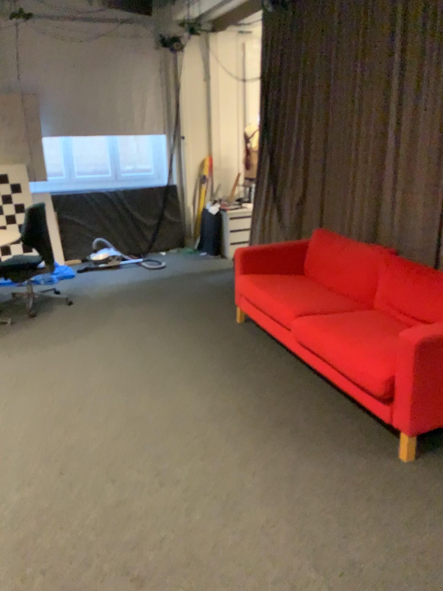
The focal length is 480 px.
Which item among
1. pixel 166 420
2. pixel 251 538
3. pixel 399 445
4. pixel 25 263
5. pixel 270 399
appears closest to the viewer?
pixel 251 538

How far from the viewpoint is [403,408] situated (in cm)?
219

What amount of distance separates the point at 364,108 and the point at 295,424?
8.46ft

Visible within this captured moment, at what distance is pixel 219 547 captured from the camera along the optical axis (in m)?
1.83

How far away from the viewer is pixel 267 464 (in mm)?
2297

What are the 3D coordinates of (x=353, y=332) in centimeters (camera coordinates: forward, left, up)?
(270, -74, -24)

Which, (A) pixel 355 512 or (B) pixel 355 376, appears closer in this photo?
(A) pixel 355 512

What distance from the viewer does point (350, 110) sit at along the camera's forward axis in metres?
3.97

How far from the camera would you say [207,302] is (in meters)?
4.56

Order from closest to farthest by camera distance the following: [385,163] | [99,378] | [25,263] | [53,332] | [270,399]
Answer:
[270,399] → [99,378] → [385,163] → [53,332] → [25,263]

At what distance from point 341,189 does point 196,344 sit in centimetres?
188

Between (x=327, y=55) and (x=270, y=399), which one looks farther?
(x=327, y=55)

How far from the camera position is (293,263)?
13.2ft

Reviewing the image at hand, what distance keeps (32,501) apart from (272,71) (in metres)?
4.37

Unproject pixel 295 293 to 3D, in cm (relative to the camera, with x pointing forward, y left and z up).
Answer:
(344, -53, -3)

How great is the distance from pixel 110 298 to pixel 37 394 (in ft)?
5.97

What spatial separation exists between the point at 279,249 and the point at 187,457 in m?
2.12

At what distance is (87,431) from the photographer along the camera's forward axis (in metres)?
2.59

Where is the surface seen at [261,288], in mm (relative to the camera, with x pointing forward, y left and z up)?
(3605, -300, 3)

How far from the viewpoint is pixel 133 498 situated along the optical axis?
210 centimetres

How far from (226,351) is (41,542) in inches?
74.5

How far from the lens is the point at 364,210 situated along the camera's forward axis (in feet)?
13.1

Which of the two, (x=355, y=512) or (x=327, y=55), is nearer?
(x=355, y=512)
